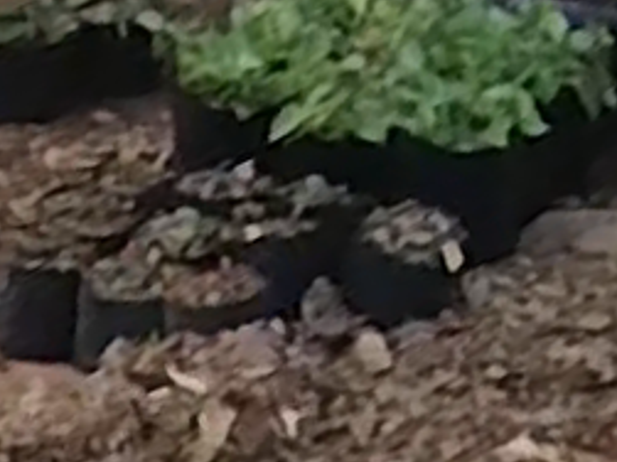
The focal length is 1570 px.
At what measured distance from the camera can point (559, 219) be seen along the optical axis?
1665mm

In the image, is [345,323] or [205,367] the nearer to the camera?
[205,367]

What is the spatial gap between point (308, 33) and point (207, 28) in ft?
0.359

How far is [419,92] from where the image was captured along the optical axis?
5.128 ft

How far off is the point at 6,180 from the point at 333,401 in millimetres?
636

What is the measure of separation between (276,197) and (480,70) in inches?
11.28

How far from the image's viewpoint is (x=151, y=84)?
1897mm

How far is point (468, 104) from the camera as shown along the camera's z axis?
1.560 m

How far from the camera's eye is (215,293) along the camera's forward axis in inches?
52.17

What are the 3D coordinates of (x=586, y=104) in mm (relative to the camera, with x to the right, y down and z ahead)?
(299, -137, 1716)

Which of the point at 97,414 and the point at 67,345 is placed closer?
the point at 97,414

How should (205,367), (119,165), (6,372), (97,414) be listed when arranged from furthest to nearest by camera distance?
(119,165) → (6,372) → (205,367) → (97,414)

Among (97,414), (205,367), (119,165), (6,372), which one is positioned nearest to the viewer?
(97,414)

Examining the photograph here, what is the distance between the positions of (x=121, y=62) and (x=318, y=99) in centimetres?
39.4

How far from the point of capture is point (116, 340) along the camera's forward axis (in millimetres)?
1342

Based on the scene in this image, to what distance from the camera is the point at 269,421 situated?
43.98 inches

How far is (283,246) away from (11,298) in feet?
0.800

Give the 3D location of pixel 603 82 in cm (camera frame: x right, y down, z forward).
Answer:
(31.2, -15.7, 168.4)

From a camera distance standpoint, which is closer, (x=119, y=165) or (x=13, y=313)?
(x=13, y=313)

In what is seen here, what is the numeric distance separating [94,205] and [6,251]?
139 mm

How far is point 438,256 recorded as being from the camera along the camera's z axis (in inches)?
55.76

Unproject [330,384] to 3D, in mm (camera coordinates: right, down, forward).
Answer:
(17, 120, 1228)

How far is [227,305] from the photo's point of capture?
1310 millimetres
